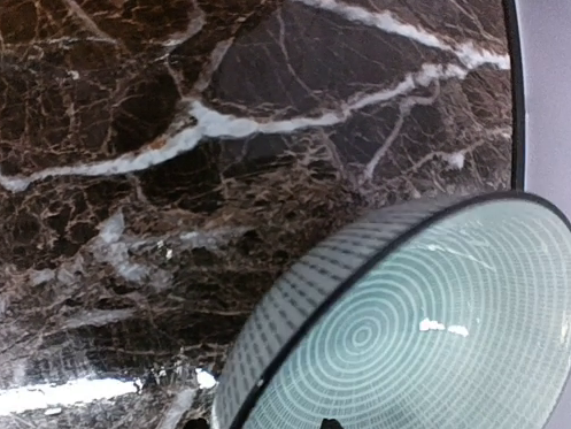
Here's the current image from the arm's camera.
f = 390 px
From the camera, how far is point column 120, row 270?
9.9 cm.
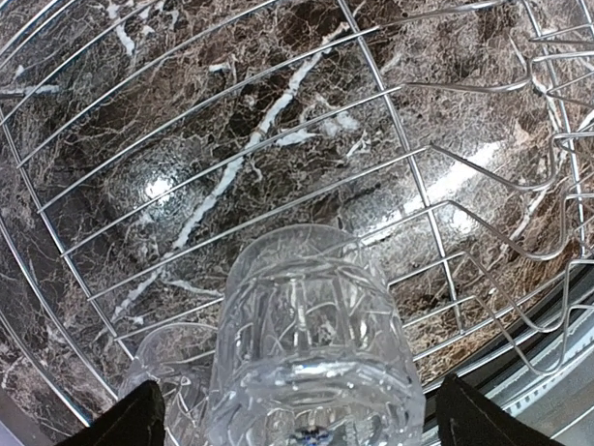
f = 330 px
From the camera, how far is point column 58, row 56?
14.9 cm.
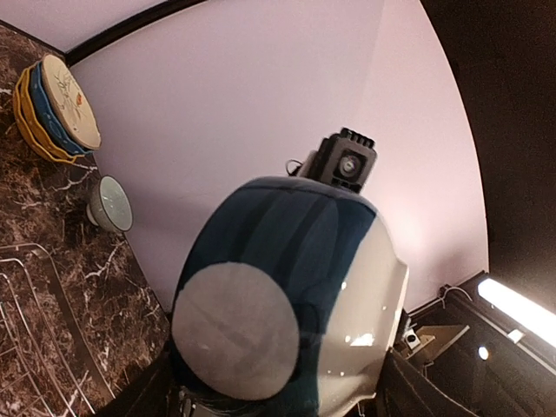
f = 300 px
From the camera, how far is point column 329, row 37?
64.0 cm.
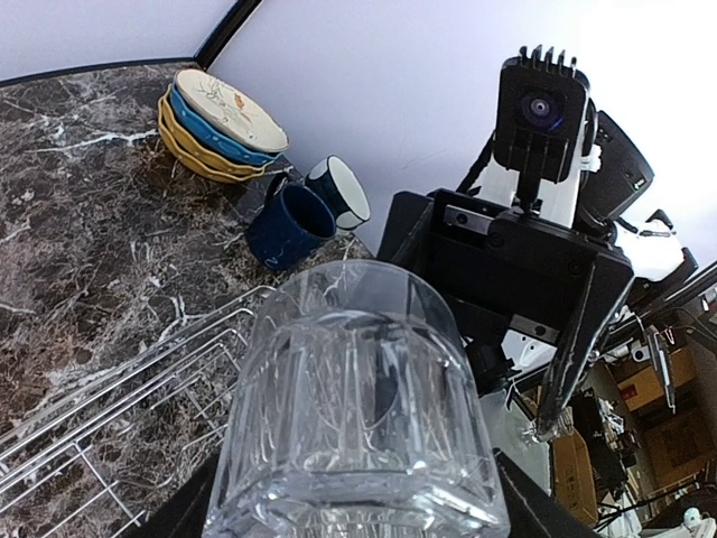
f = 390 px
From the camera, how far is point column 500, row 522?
6.2 cm.
